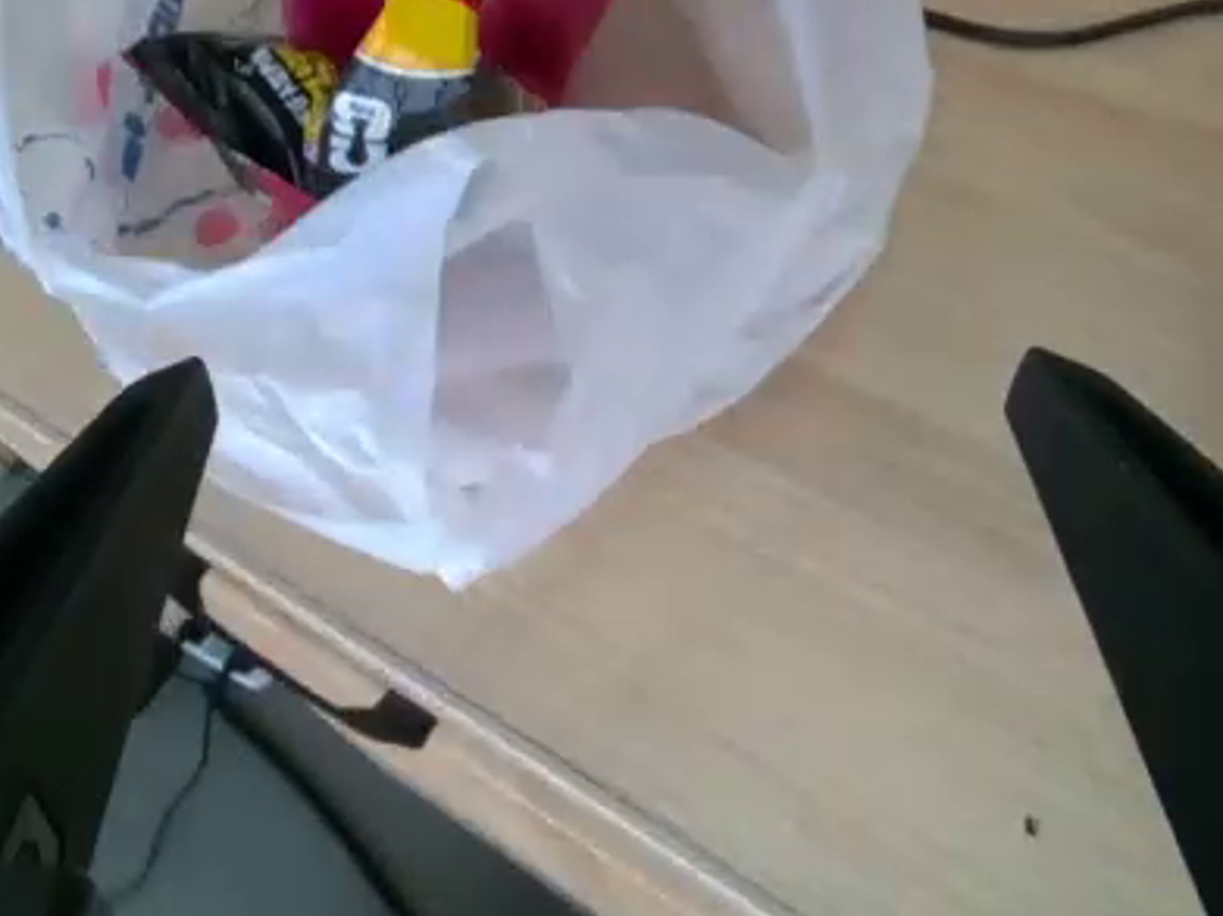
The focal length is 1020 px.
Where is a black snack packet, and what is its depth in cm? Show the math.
Position in the image: (245, 85)
Edges: (213, 137), (262, 40)
Apparent size = sqrt((262 - 213)**2 + (137 - 40)**2) = 109 px
Real size ~ 3.1 cm
Distance = focal length * real size / apparent size = 1020 * 3.1 / 109 = 29.0 cm
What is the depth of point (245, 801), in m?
1.15
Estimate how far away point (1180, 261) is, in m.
0.32
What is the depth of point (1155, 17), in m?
0.37
